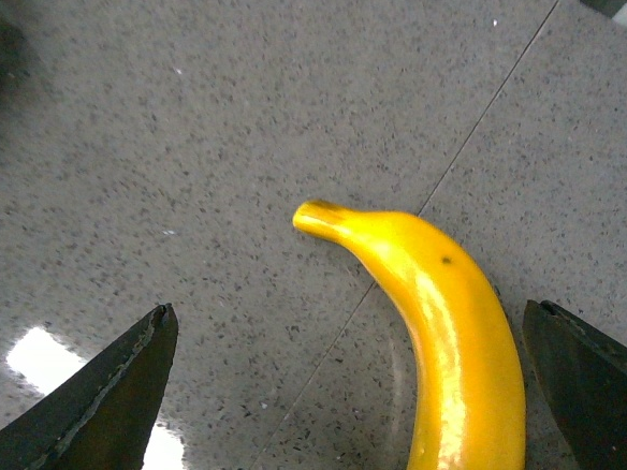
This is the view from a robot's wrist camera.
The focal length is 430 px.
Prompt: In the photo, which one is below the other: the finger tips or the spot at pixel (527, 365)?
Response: the spot at pixel (527, 365)

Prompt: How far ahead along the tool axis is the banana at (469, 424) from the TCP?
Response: 0.6 in

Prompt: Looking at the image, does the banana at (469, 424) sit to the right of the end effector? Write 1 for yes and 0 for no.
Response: 1

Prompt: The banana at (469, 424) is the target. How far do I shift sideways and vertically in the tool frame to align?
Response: 2.0 in right and 2.6 in down

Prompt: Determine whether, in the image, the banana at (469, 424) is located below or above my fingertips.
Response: below

